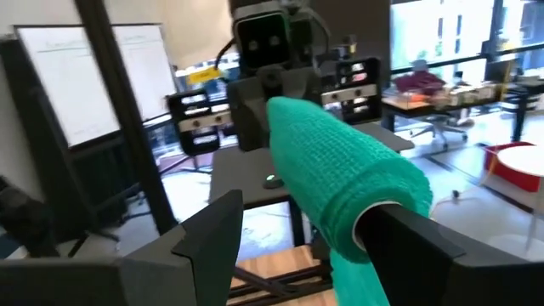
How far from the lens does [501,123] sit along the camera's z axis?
321.6cm

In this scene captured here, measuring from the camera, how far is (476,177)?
249.5cm

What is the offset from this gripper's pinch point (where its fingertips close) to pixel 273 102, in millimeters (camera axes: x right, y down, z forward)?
(-13, -47, 41)

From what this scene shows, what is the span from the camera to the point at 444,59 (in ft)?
11.561

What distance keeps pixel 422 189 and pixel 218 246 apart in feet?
0.227

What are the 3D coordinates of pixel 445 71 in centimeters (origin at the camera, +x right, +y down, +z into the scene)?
(221.0, -107.0, 354.7)

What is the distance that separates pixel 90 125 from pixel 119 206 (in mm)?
788

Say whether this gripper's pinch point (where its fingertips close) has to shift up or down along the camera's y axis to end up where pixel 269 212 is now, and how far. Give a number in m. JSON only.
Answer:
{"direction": "down", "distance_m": 0.510}

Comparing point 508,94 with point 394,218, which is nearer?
point 394,218

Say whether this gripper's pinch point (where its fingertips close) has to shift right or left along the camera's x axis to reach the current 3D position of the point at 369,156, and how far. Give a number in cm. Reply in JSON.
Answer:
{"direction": "right", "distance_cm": 2.1}

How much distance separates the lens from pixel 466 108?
2130 millimetres

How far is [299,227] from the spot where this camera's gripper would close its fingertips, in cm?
147.6

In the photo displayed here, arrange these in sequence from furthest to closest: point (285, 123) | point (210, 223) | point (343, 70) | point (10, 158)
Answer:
1. point (10, 158)
2. point (343, 70)
3. point (285, 123)
4. point (210, 223)

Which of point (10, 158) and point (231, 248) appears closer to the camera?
point (231, 248)

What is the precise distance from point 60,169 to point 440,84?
3187 millimetres

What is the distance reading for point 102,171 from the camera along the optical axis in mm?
2410

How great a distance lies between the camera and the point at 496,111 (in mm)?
3482

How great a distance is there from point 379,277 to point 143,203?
10.315ft

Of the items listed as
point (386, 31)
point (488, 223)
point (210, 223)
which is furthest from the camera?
point (386, 31)

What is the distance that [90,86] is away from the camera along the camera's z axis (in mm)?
2267

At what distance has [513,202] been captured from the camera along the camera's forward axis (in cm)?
209.2

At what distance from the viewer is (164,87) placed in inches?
114.26

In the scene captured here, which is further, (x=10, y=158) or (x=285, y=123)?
(x=10, y=158)

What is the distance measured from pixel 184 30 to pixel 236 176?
243.9 centimetres

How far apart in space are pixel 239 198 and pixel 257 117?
0.377 feet

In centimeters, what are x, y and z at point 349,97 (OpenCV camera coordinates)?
(6.2, -4.8, 23.3)

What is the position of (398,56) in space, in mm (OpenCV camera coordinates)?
(1537, -1230, 3446)
